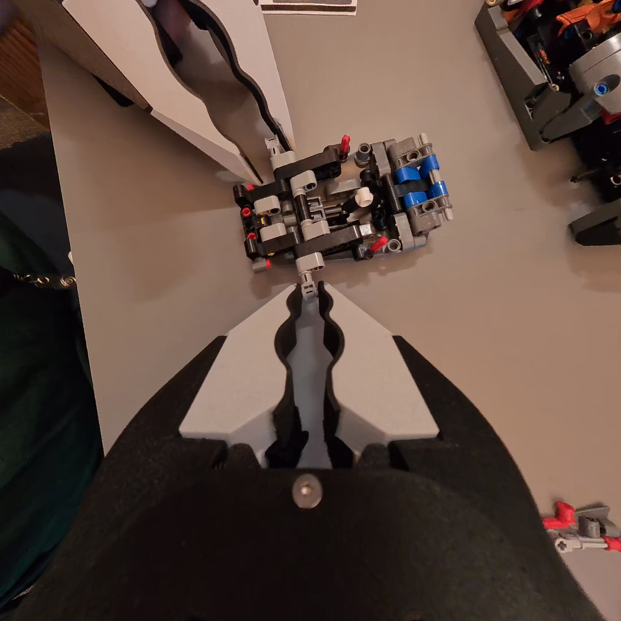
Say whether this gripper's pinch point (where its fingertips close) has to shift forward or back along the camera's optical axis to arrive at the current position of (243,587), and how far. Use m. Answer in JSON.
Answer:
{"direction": "back", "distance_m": 0.114}

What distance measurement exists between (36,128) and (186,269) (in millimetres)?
1523

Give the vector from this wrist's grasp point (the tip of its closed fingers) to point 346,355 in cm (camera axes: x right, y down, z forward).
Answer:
(1.1, 3.0, -6.7)

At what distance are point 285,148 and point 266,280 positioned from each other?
0.276ft

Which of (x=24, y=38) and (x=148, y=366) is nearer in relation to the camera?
(x=148, y=366)

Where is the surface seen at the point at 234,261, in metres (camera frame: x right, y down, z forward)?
(-0.051, -0.033, 0.176)

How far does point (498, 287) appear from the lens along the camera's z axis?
16.5cm

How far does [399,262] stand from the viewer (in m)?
0.170

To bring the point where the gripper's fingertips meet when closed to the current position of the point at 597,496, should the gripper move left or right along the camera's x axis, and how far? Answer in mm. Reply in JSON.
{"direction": "right", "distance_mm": 166}

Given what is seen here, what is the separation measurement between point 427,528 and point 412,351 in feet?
0.168

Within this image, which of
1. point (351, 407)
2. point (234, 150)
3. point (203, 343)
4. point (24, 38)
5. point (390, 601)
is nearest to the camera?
point (390, 601)

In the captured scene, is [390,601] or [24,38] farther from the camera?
[24,38]

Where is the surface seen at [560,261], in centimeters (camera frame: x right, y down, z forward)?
(15.7, -3.1, 16.4)

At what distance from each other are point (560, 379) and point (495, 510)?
0.158 meters

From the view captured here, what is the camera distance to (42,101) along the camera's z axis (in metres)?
0.485

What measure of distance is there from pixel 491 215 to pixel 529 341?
8.3cm

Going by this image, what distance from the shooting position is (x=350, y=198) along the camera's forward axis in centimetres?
15.5

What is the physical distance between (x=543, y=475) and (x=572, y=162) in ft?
0.645

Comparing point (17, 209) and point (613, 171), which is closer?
point (613, 171)

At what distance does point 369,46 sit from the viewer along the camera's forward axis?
183 mm

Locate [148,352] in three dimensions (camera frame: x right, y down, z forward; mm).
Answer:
(-108, 28, 174)

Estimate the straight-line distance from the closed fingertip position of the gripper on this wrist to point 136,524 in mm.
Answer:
123

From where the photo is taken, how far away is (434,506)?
0.156 ft

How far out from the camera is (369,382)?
7.7 cm

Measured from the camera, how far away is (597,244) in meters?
0.151

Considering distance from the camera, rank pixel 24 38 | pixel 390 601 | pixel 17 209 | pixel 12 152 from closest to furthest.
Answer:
1. pixel 390 601
2. pixel 17 209
3. pixel 12 152
4. pixel 24 38

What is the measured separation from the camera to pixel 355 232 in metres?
0.141
